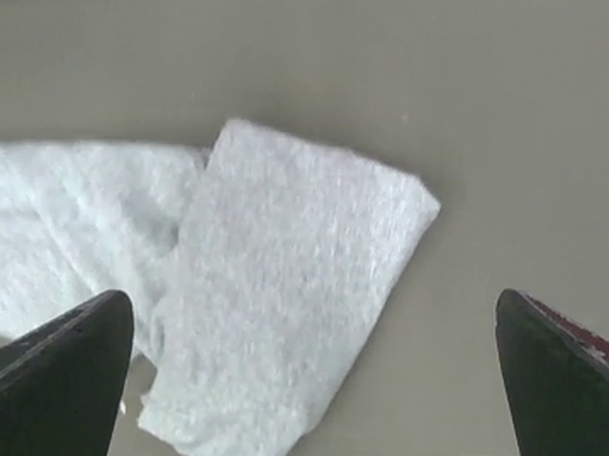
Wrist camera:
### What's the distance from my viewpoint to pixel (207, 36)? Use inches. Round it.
Pixel (207, 36) sits about 20 inches away.

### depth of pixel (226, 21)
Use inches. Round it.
Maybe 20 inches.

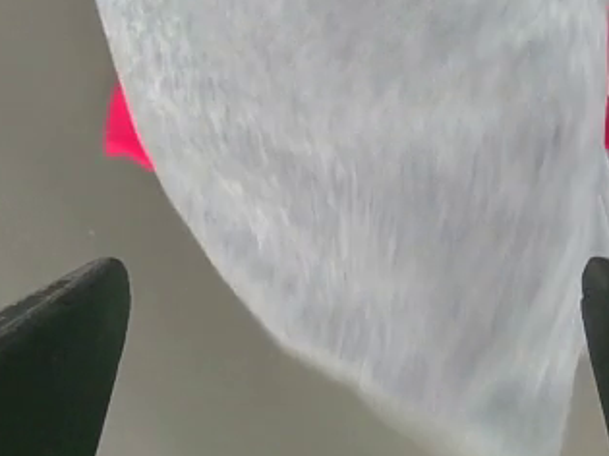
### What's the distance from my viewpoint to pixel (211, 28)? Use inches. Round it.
Pixel (211, 28) sits about 12 inches away.

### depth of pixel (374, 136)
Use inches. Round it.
Maybe 12 inches.

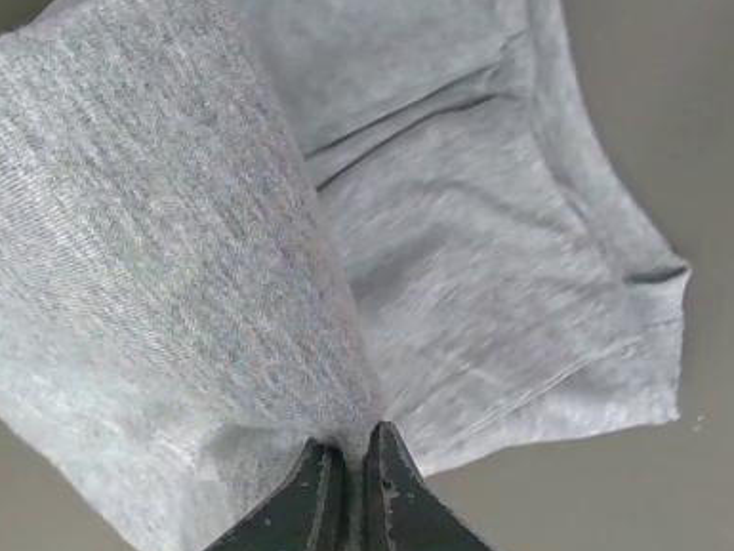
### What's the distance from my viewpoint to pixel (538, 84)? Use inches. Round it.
Pixel (538, 84) sits about 10 inches away.

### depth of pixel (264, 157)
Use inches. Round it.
Maybe 6 inches.

